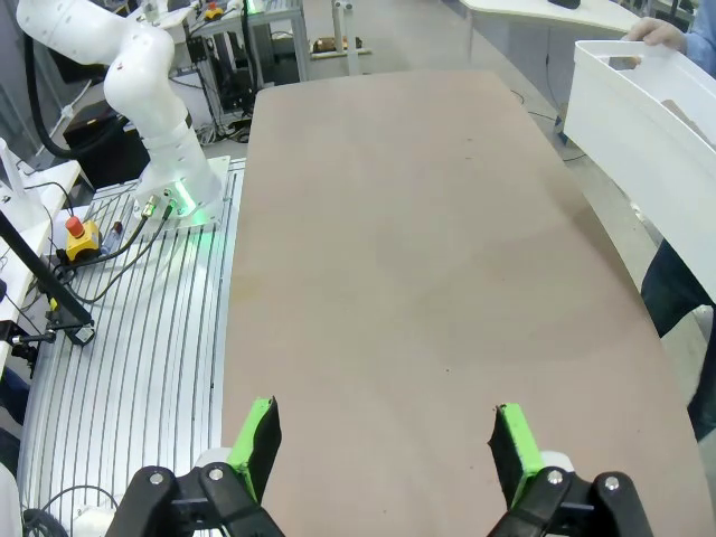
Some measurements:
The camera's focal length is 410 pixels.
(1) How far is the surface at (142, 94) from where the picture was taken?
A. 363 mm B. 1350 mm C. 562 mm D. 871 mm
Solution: C
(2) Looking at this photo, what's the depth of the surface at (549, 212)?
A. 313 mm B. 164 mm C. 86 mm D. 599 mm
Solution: D
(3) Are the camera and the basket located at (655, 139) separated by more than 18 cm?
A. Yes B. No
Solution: A
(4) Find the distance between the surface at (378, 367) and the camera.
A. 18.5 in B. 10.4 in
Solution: A
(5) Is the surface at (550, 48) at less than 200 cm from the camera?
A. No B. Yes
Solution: A
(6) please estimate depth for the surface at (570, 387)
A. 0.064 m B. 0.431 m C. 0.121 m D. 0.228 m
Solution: B
